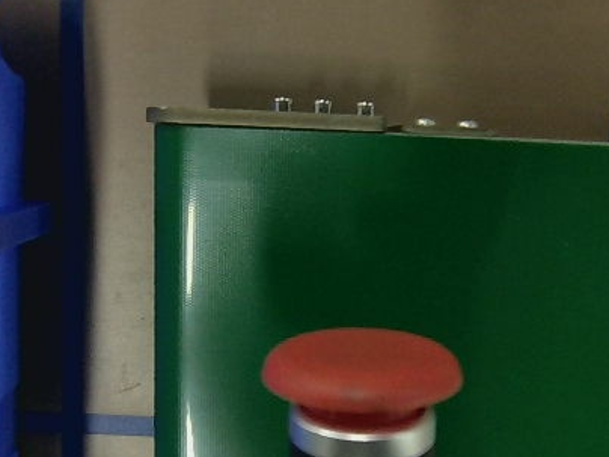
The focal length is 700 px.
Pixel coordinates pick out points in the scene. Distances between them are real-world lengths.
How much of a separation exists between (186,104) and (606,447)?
0.219 m

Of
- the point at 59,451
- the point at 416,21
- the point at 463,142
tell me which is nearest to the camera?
the point at 463,142

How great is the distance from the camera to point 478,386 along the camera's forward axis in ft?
0.833

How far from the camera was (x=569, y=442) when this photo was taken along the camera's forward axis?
257 millimetres

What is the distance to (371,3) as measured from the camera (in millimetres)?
302

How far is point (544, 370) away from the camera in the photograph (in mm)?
254

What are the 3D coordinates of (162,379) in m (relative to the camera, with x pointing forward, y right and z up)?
(0.255, -0.053, -0.056)

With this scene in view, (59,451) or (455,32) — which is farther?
(59,451)

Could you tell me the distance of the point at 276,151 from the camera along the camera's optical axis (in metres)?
0.242

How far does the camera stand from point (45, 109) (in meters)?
0.308

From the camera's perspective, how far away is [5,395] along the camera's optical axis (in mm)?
302

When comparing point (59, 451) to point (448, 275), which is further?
point (59, 451)

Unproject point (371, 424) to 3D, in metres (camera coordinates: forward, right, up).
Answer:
(0.137, 0.013, -0.039)

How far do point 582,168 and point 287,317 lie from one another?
11.6 cm

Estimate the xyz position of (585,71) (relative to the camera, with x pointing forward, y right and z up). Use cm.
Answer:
(30.7, 12.1, 6.8)

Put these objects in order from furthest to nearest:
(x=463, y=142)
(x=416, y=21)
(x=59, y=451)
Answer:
1. (x=59, y=451)
2. (x=416, y=21)
3. (x=463, y=142)

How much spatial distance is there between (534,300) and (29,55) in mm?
230

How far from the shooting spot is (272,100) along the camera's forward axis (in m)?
0.307

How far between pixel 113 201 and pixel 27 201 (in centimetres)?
3.6

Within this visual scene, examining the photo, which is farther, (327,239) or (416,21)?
(416,21)

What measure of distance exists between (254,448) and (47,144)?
0.526ft

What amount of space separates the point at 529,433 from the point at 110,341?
18.7 cm

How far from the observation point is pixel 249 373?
9.94 inches
